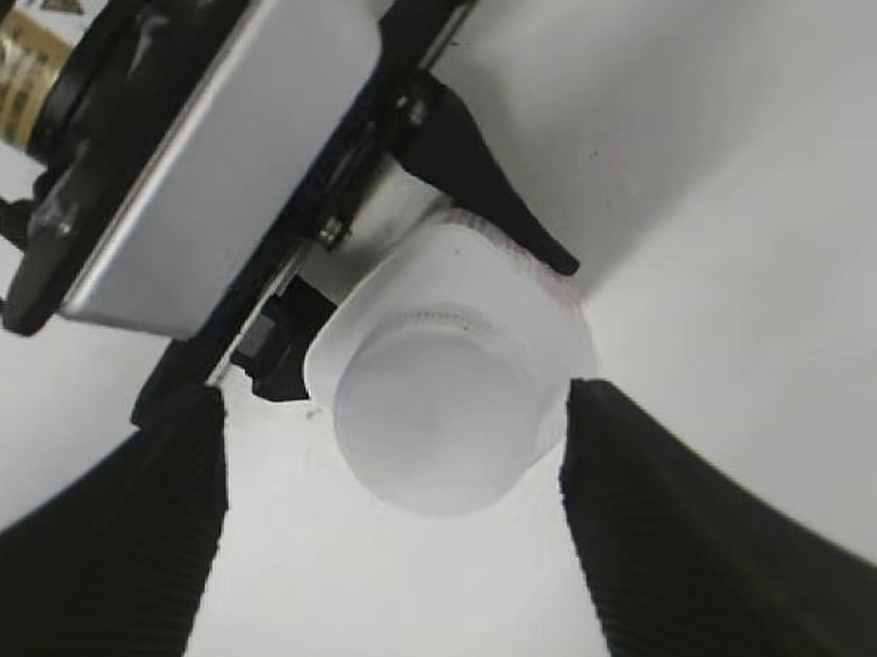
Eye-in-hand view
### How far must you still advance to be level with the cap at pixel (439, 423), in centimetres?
1.1 centimetres more.

